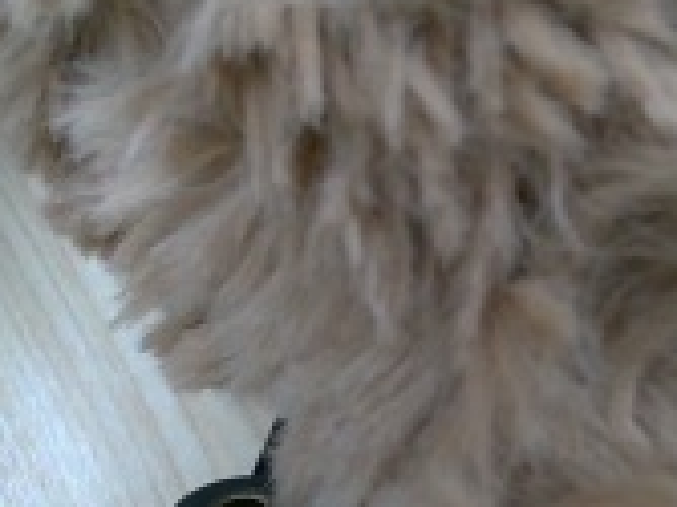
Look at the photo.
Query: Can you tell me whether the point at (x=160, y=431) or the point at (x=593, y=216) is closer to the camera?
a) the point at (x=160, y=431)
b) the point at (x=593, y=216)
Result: b
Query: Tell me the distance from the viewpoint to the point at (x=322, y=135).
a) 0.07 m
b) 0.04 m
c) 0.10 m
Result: a
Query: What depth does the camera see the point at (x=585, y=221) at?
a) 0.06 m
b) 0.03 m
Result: a
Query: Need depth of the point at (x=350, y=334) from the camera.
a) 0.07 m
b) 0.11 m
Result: a
